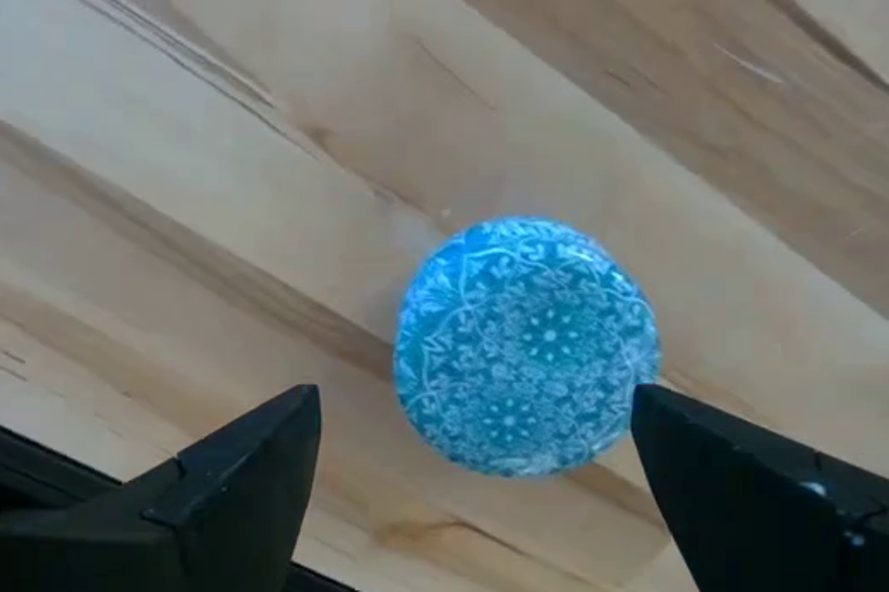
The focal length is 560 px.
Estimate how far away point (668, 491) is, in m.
0.093
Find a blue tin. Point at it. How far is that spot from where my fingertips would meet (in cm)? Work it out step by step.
Where the fingertips would meet: pixel (487, 402), depth ≈ 10.9 cm
Blue tin: pixel (527, 344), depth ≈ 12.8 cm
Forward = object depth − fingertip depth = 12.8 − 10.9 = 1.9 cm
Right of the fingertips ≈ 1.1 cm
Down from the fingertips ≈ -1.0 cm
Total distance = √(forward² + right² + down²) = √(1.9² + 1.1² + (-1.0)²) = 2.4 cm
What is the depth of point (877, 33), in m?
0.141
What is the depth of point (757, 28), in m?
0.140
